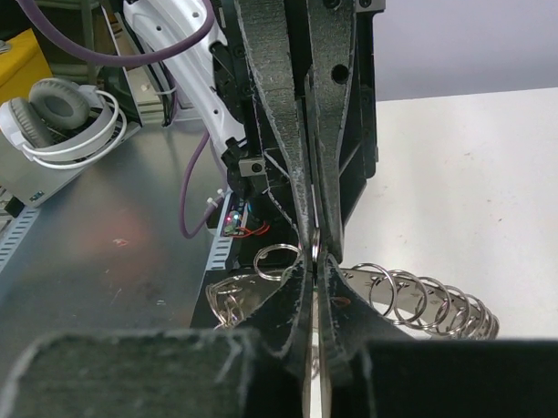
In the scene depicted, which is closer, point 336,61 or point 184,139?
point 336,61

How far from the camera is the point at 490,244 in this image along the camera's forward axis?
47.3 cm

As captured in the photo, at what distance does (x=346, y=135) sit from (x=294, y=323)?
13.8cm

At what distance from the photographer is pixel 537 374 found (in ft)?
0.094

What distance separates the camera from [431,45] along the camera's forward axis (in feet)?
2.193

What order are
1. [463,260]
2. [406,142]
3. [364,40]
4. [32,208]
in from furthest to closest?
[32,208] → [406,142] → [463,260] → [364,40]

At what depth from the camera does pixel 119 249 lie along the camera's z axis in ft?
2.007

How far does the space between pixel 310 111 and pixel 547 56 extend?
0.692 metres

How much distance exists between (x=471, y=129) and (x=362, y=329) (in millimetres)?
629

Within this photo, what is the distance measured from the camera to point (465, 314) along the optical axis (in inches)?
13.42

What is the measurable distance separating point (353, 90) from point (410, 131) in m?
0.481

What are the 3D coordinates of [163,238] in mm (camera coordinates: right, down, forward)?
(-170, 44, 607)

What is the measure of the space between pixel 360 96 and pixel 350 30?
0.041 m

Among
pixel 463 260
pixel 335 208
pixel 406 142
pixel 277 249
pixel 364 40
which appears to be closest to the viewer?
pixel 335 208

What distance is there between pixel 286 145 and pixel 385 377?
0.489 ft

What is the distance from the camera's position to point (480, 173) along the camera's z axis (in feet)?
1.805

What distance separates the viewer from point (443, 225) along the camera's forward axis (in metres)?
0.508

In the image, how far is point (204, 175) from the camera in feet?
2.237

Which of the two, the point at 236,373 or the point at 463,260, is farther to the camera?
the point at 463,260

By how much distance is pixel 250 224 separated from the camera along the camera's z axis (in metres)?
0.579

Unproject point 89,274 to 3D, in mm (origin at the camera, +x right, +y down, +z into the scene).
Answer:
(-270, 95, 593)

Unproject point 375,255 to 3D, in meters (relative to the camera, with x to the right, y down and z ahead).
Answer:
(0.126, 0.061, 0.503)

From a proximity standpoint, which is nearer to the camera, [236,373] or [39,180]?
[236,373]
